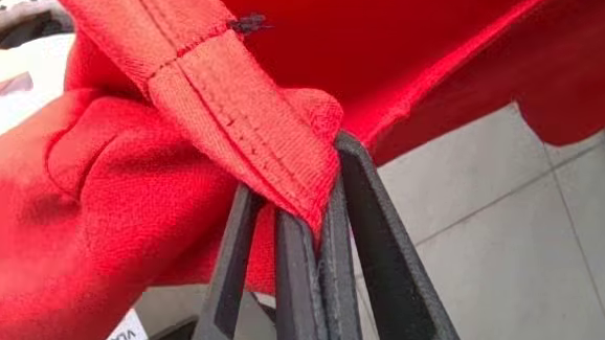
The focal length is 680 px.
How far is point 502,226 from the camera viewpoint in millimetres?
1646

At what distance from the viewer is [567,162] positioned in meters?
1.75

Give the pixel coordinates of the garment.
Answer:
[410,0]

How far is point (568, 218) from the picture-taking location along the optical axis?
5.714 ft

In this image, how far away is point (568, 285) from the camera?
1725 mm
